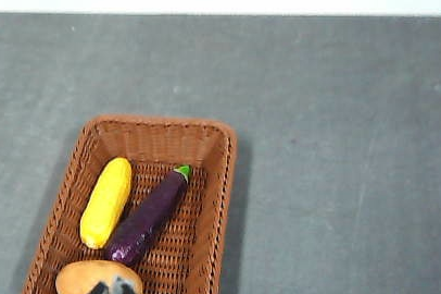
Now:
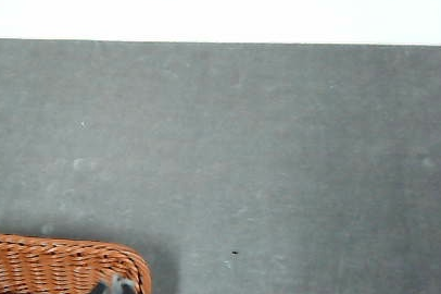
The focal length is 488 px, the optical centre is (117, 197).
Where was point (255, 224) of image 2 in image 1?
[308, 125]
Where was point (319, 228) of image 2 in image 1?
[356, 127]
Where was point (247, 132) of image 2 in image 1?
[303, 69]
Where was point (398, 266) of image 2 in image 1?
[412, 149]
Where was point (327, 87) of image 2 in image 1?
[364, 41]
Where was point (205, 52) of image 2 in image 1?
[271, 20]
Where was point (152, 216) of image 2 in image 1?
[232, 120]
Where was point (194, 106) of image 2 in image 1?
[263, 54]
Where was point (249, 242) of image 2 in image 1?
[303, 135]
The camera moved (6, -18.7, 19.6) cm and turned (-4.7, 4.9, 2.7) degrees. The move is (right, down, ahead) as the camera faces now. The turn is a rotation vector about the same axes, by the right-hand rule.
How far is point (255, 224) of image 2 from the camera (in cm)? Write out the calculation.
In image 1: (308, 125)
Lens distortion: small
Without the rotation = (308, 125) rotated by (4.7, -4.9, -2.7) degrees = (260, 78)
Parallax in y = 78 − 224 = -146 px
Pixels from centre = 78 − 197 = -119 px
Depth = (focal length × move down − pixels from centre × move ahead) / parallax = (488 × (-18.7) − (-119) × 19.6) / (-146) = (-9125.6 − (-2332.4)) / (-146) = -6793.2 / (-146) = 46.5 cm
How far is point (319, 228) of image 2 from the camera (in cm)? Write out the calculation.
In image 1: (356, 127)
Lens distortion: small
Without the rotation = (356, 127) rotated by (4.7, -4.9, -2.7) degrees = (305, 79)
Parallax in y = 79 − 228 = -149 px
Pixels from centre = 79 − 197 = -118 px
Depth = (focal length × move down − pixels from centre × move ahead) / parallax = (488 × (-18.7) − (-118) × 19.6) / (-149) = (-9125.6 − (-2312.8)) / (-149) = -6812.8 / (-149) = 45.7 cm
